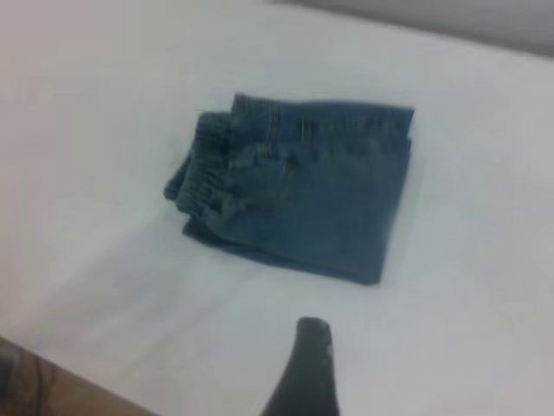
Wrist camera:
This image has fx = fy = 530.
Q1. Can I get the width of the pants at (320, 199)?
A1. Approx. 26.8cm.

